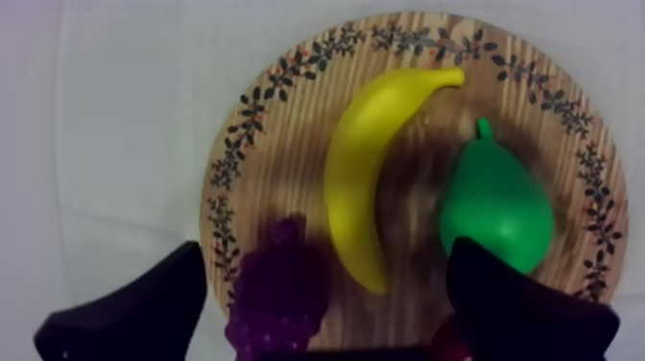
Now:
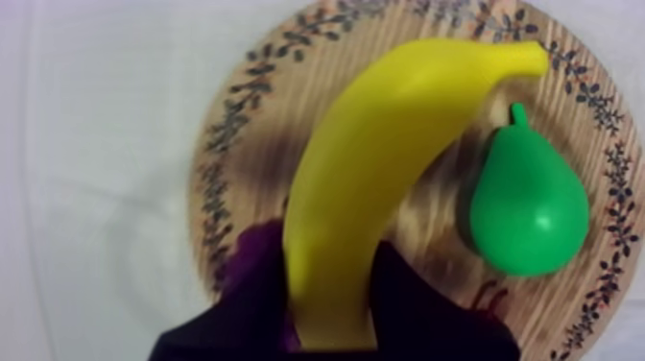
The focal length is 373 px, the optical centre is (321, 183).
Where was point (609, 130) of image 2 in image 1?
[578, 133]
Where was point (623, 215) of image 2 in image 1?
[602, 214]
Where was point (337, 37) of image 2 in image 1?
[314, 76]
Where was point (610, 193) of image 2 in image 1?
[587, 193]
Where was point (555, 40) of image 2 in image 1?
[514, 54]
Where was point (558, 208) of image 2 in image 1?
[515, 214]
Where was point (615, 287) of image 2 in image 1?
[603, 285]
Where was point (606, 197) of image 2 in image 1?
[582, 198]
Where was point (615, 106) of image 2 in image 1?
[582, 109]
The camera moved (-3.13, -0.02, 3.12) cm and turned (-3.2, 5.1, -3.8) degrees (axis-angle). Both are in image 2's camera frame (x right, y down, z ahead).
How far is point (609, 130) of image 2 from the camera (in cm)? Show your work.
Match in image 1: (578, 133)
Lens distortion: too large to triangulate
Depth ~ 19.0 cm
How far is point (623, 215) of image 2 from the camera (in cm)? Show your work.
Match in image 1: (602, 214)
Lens distortion: too large to triangulate
Depth ~ 19.5 cm
